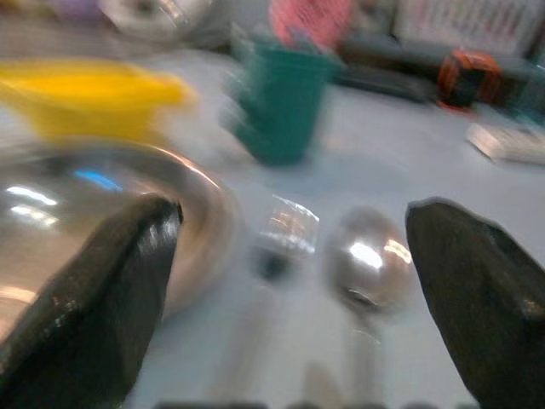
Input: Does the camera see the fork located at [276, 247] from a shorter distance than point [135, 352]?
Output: No
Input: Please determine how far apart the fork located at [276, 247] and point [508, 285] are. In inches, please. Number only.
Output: 5.1
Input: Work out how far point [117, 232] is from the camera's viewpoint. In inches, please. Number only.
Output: 2.8
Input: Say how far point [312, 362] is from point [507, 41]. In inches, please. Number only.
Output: 27.2
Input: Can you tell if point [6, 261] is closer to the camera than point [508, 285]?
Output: No
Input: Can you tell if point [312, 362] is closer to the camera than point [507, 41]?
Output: Yes
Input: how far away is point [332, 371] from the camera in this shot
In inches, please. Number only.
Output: 5.2
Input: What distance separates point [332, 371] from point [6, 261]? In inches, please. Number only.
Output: 6.0
